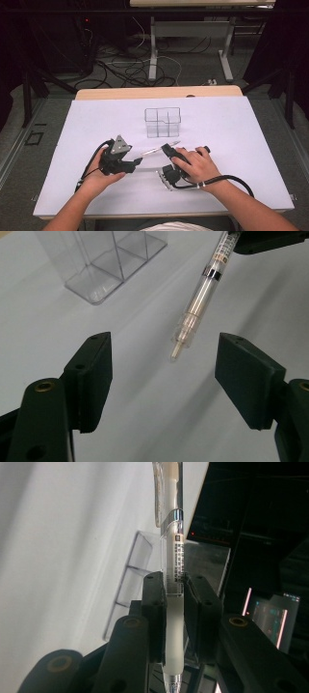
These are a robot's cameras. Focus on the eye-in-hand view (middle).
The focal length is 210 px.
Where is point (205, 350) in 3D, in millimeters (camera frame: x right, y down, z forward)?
(44, 3, 187)

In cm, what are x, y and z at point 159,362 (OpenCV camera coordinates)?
(0.4, 1.4, 18.3)

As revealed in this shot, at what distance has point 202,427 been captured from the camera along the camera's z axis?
155mm

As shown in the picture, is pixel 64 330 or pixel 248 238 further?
pixel 64 330

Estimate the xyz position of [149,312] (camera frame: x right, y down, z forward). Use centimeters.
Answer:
(-0.5, -3.4, 21.2)

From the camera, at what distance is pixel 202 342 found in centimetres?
19.0

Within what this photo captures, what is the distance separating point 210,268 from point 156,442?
0.12m

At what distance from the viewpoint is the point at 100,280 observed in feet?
0.68

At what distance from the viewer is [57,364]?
0.618ft

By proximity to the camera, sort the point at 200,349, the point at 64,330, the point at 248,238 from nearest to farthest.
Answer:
1. the point at 248,238
2. the point at 200,349
3. the point at 64,330

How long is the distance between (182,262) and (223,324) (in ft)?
0.31

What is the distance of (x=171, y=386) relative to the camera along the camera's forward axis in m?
0.17

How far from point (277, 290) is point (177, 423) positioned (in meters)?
0.17

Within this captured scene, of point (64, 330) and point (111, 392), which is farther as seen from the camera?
point (64, 330)

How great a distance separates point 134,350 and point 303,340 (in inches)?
5.79

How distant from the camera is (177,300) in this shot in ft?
0.72

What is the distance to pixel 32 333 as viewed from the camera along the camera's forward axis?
0.21 metres

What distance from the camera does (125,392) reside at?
0.17 m

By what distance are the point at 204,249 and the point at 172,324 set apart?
11.7 cm

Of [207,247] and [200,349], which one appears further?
[207,247]

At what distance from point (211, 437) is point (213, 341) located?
0.08 m

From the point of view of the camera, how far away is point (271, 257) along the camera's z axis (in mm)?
241

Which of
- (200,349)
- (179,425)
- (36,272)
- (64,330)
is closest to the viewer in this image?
(179,425)
